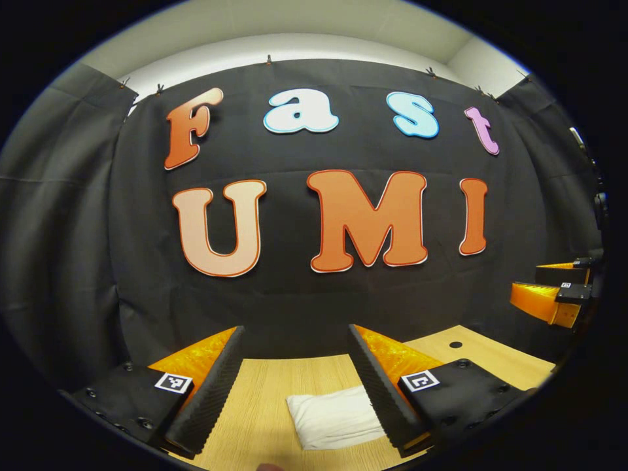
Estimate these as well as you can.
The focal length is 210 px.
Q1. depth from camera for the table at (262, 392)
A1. ~0.430 m.

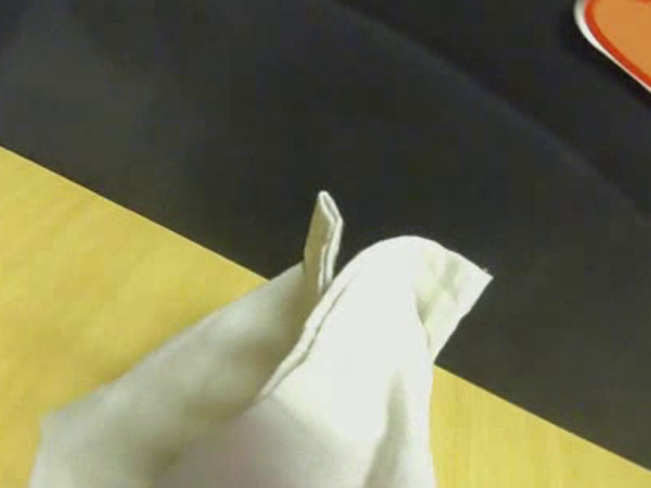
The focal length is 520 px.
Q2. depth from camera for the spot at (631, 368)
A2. ~0.414 m.

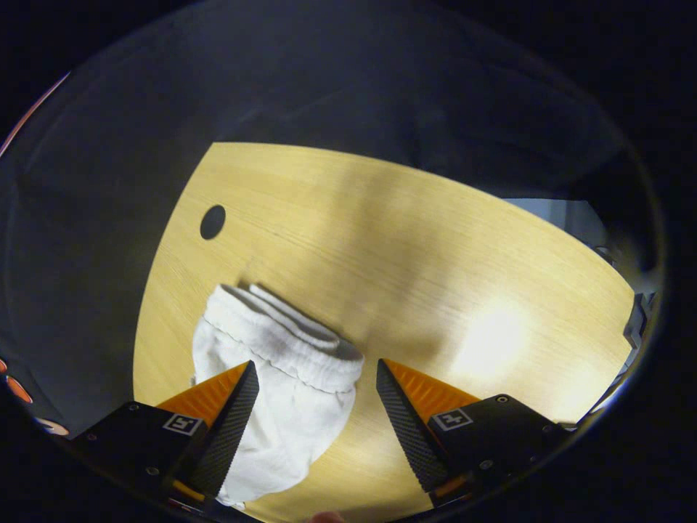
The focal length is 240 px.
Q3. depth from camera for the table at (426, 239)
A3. ~0.216 m.

